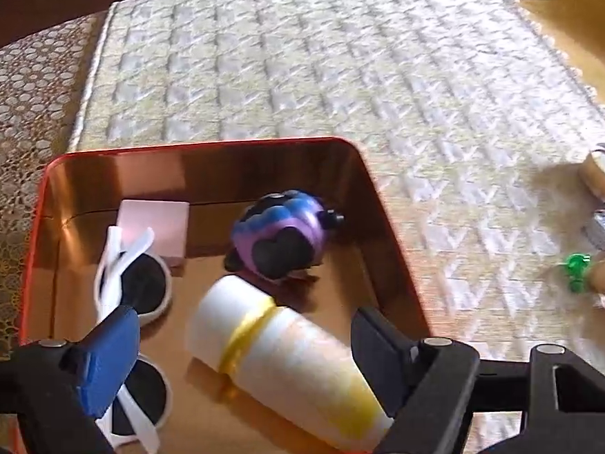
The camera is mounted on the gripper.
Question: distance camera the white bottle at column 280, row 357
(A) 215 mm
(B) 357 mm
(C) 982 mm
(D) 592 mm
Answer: (A)

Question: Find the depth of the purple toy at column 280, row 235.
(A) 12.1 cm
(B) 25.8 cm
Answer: (B)

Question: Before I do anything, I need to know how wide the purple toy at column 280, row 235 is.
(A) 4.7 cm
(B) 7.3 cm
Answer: (A)

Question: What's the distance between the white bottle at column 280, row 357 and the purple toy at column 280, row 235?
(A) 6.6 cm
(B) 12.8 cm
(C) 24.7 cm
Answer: (A)

